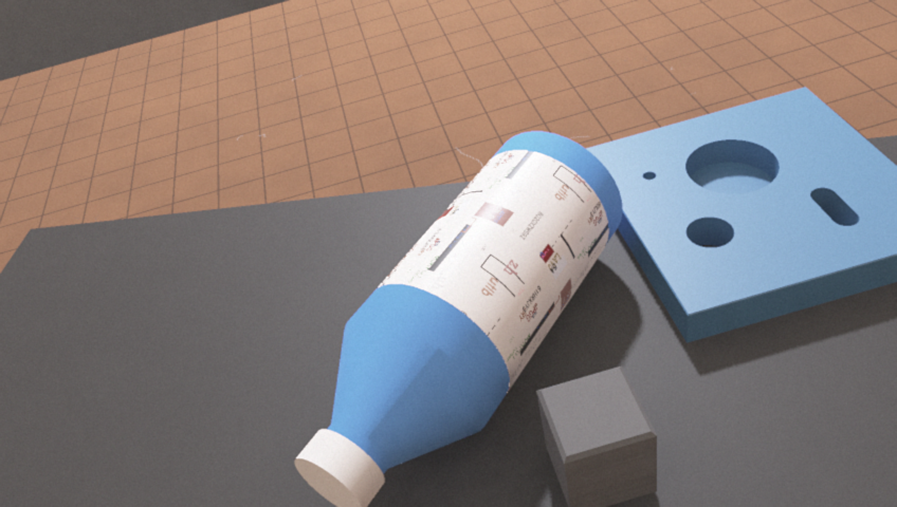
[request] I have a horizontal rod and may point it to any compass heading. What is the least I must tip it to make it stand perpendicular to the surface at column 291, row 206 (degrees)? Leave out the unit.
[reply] 90
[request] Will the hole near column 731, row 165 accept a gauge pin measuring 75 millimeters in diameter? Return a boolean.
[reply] False
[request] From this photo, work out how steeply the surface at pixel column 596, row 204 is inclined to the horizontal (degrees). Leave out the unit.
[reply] 63
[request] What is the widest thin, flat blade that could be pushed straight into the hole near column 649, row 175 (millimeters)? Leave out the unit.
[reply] 7
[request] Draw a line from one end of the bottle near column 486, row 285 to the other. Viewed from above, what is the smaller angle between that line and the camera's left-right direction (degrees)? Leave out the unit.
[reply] 57
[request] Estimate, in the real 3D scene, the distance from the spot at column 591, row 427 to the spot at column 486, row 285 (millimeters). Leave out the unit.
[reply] 64
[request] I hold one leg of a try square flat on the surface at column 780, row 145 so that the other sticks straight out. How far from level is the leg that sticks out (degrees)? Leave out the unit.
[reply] 90
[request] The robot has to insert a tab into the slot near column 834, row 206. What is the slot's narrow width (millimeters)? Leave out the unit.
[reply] 11
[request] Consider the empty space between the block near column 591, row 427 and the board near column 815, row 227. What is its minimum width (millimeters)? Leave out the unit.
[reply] 49
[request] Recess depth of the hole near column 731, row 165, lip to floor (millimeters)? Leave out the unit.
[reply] 15
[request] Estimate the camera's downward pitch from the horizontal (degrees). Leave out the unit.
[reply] 42
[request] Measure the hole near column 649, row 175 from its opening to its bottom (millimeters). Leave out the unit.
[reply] 3
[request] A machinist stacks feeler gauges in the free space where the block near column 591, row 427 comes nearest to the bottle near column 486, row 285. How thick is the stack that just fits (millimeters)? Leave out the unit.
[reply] 15
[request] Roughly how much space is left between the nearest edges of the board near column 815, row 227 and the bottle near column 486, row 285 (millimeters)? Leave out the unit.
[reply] 7
